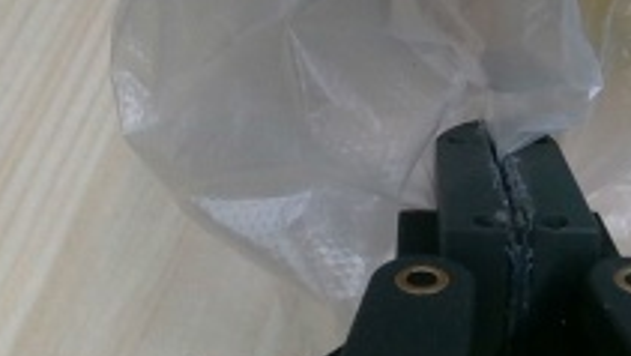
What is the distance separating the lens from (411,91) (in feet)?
0.45

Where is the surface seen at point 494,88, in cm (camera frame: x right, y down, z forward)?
(3.4, -1.7, 11.9)

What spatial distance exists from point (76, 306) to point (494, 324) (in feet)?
0.43

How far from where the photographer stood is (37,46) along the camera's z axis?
20.9cm

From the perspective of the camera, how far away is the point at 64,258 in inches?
7.32

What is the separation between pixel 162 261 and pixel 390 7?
0.09 m

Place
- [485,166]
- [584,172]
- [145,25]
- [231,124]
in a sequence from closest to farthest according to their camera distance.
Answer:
1. [485,166]
2. [584,172]
3. [231,124]
4. [145,25]

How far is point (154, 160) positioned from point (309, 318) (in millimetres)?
60

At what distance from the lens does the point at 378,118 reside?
145mm

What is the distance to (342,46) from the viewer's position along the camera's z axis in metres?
0.15

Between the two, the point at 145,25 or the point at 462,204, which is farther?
the point at 145,25

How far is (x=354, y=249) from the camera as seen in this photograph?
0.15 m

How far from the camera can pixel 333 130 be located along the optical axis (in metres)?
0.15

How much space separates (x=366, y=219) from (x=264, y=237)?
0.096ft

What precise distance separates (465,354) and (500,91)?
6.9 centimetres

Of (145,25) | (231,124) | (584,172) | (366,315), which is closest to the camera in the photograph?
(366,315)

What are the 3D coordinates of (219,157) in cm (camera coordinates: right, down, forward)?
(-2.4, -0.6, 17.5)

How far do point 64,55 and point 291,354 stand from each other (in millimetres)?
112

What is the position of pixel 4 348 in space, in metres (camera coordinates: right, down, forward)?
(-0.076, 0.042, 0.182)

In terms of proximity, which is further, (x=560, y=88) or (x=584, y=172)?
(x=584, y=172)

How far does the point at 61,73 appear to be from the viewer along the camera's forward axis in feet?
0.67

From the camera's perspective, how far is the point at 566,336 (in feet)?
0.26

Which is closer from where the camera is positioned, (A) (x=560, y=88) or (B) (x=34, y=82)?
(A) (x=560, y=88)
